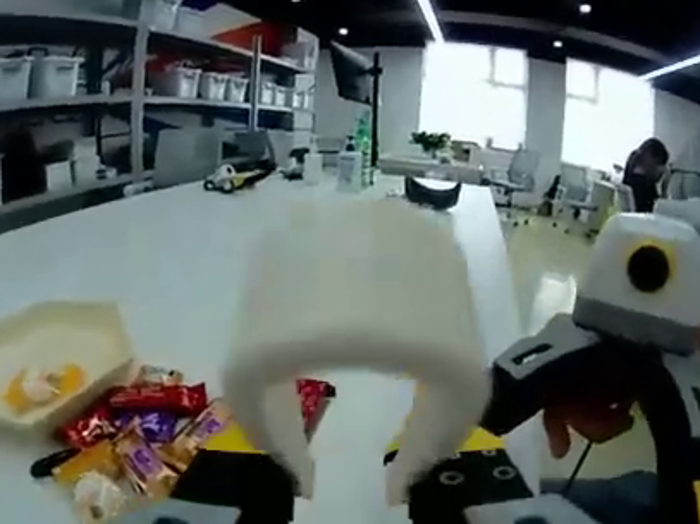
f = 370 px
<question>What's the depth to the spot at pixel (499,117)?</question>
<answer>It's 4.891 m away.</answer>
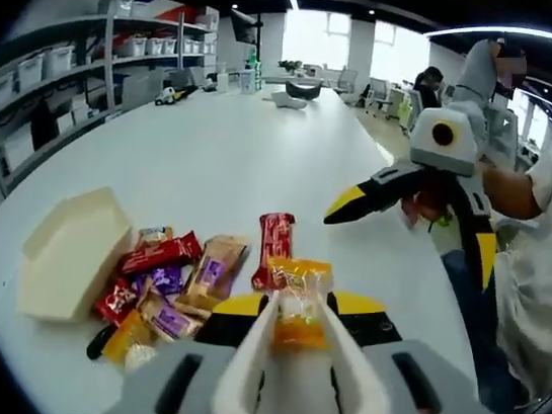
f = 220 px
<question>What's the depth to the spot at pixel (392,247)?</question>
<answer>It's 0.199 m away.</answer>
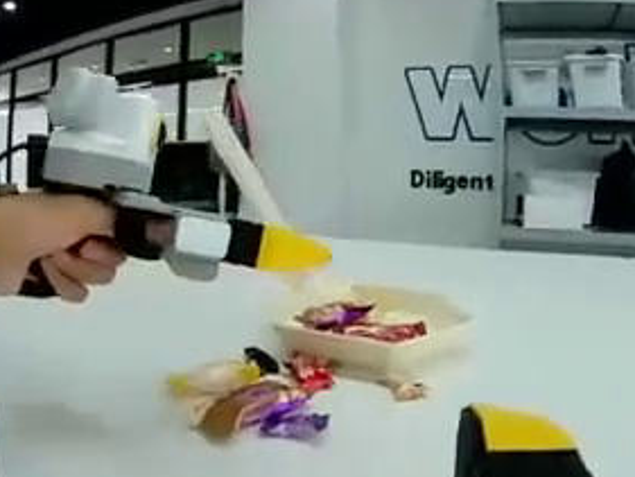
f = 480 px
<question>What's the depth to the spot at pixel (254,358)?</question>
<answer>It's 0.390 m away.</answer>
